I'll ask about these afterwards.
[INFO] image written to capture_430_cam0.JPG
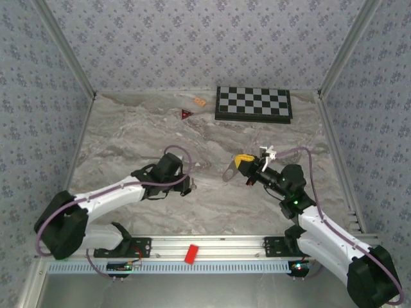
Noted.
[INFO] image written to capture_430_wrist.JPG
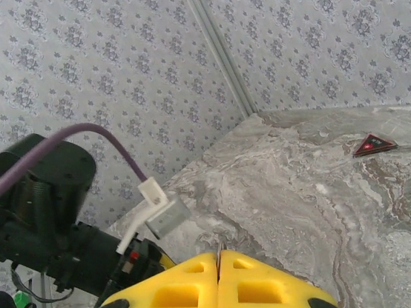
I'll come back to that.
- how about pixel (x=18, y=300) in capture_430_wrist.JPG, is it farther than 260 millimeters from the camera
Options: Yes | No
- Yes
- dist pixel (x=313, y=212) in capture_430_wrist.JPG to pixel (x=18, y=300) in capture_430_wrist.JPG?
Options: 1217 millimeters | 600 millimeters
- 600 millimeters
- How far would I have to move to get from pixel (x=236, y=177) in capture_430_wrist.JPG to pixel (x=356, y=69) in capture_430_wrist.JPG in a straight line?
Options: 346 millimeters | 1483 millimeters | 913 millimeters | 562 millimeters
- 346 millimeters
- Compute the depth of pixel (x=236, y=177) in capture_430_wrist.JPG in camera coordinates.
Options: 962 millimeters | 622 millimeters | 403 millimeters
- 622 millimeters
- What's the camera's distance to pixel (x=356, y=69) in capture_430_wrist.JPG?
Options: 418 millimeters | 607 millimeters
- 607 millimeters
